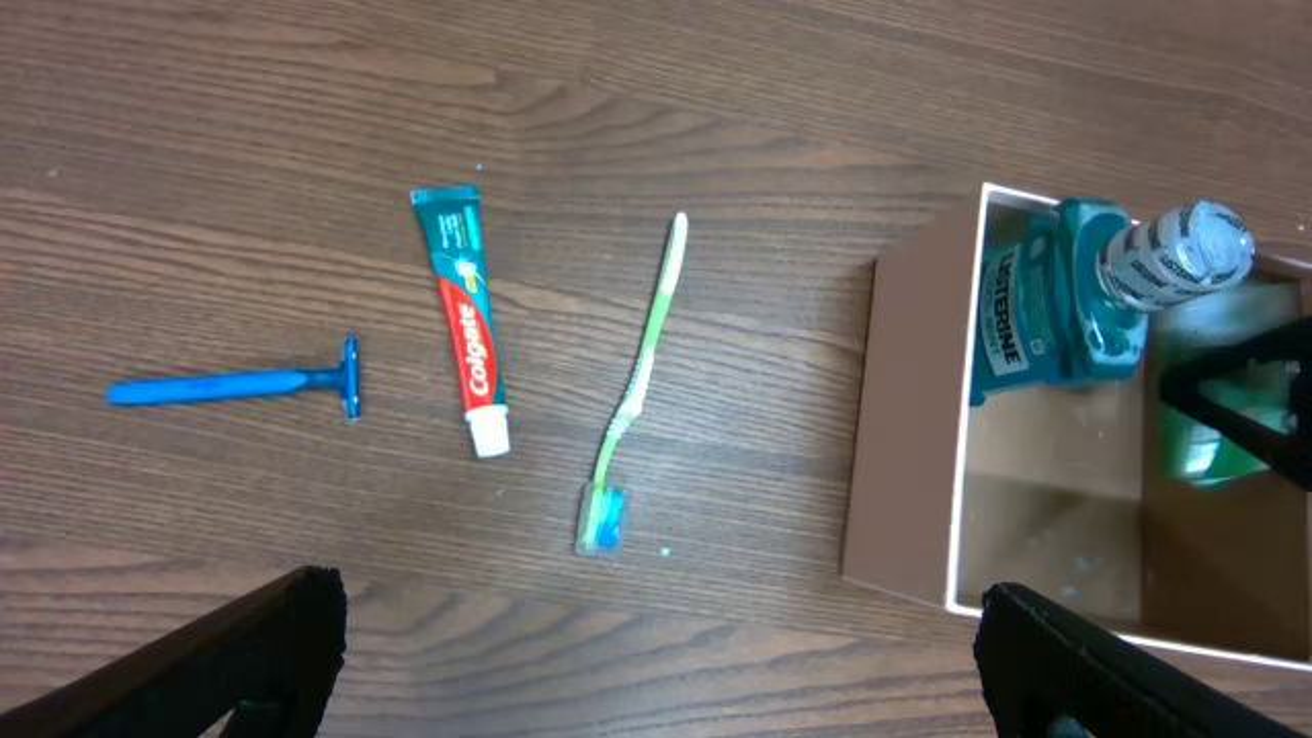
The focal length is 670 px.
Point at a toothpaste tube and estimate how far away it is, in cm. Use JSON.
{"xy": [447, 208], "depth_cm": 34.8}
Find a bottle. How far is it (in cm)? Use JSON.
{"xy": [1095, 269], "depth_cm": 25.4}
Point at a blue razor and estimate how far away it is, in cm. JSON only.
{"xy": [249, 386], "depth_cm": 31.4}
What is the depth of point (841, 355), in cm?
38.0
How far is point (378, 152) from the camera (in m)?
0.36
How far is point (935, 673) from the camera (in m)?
0.36
